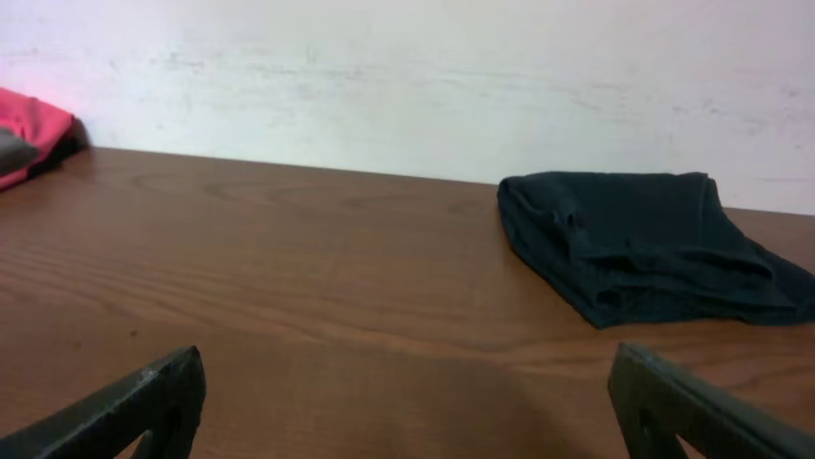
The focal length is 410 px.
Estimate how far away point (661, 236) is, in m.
0.44
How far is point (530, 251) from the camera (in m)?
0.43
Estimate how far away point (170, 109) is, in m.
0.63
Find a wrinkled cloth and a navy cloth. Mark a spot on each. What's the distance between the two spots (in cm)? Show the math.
Wrinkled cloth: at (35, 121), depth ≈ 60.0 cm
Navy cloth: at (629, 237), depth ≈ 43.4 cm
Offset in the image plane ≈ 79.7 cm
Depth offset = 60.0 − 43.4 = 16.6 cm
Total distance = √(offset in the image plane² + depth offset²) = √(79.7² + 16.6²) = 81.4 cm
